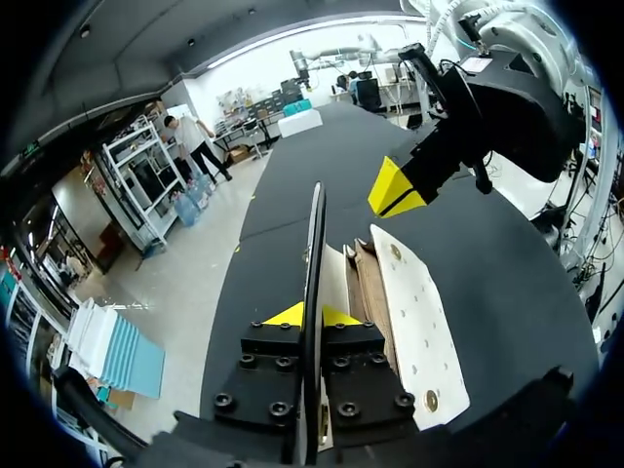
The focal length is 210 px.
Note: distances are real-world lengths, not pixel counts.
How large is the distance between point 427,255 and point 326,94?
5736mm

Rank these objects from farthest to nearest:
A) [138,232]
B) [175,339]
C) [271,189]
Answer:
[138,232] → [175,339] → [271,189]

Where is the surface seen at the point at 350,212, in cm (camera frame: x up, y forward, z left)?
(4.6, 47.9, -9.1)

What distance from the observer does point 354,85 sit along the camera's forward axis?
3574 millimetres

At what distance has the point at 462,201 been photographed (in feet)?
1.239

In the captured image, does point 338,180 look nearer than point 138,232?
Yes

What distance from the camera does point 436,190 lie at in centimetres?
14.2

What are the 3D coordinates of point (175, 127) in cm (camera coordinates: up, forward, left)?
(211.0, 310.3, 274.1)

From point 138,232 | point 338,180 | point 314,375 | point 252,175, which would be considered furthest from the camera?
point 252,175

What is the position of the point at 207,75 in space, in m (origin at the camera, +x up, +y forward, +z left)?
(4.428, 4.021, 2.967)

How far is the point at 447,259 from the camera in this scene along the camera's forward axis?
0.297 meters

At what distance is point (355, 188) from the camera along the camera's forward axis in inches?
21.66

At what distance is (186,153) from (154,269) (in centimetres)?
251.6

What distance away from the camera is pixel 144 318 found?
1575 millimetres

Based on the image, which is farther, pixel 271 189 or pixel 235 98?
pixel 235 98

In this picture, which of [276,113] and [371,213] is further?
[276,113]

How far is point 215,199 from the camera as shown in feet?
11.143

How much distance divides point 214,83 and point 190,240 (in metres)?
4.790

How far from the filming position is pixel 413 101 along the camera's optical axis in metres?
4.315

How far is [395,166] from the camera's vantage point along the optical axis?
13.4 cm

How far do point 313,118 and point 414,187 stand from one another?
1460 mm

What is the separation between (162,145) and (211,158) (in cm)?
118.1

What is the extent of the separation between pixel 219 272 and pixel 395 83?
5.676m
